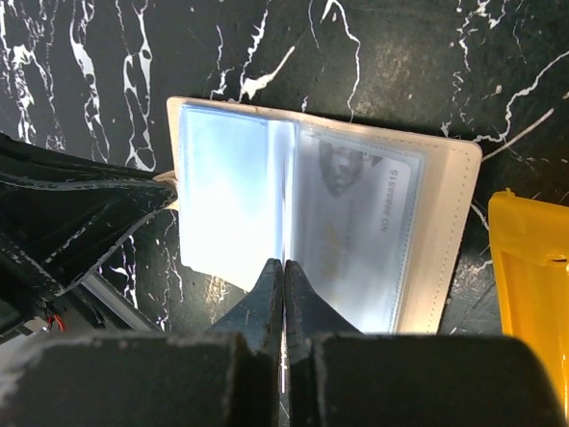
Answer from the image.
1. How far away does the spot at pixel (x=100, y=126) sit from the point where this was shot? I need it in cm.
26.0 centimetres
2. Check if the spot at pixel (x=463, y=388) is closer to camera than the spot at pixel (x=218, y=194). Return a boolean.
True
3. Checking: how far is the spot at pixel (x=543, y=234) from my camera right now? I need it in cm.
9.2 centimetres
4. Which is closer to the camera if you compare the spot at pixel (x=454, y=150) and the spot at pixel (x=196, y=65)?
The spot at pixel (x=454, y=150)
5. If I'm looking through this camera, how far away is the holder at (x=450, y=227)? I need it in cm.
14.6 centimetres
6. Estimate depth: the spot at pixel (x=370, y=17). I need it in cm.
14.3 centimetres
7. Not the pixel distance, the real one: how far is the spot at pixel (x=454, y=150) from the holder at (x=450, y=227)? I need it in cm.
3.0 centimetres
